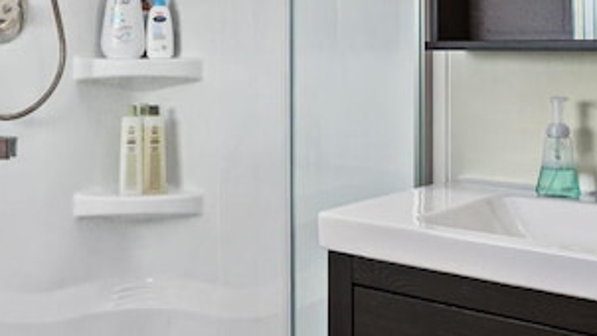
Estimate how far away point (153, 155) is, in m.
1.851
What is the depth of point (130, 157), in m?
1.844
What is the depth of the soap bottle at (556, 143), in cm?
179.0
